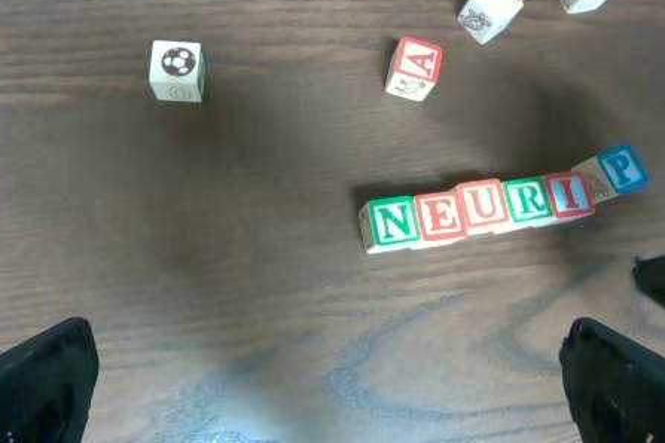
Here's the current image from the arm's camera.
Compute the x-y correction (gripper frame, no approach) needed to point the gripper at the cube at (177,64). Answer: 0.094 meters to the left, 0.001 meters up
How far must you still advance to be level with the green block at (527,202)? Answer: 0.201 meters
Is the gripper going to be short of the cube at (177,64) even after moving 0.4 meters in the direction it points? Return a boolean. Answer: false
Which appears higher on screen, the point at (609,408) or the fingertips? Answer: the fingertips
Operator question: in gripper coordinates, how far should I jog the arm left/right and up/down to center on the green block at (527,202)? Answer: 0.130 meters to the right, 0.080 meters down
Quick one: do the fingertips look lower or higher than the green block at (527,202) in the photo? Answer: lower
